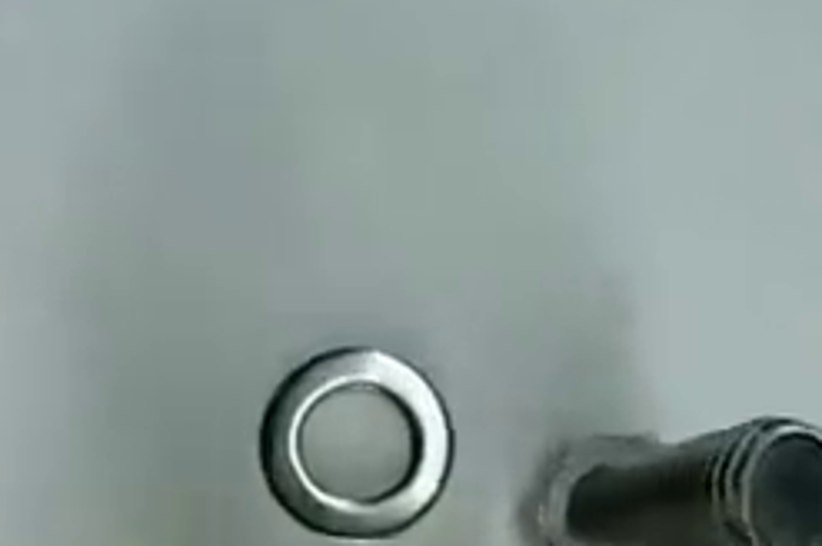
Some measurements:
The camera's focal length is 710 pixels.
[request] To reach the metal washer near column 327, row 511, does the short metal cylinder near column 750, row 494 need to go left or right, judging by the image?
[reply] left
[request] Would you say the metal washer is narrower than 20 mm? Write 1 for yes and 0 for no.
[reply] 0
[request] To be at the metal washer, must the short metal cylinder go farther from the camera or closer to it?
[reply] farther
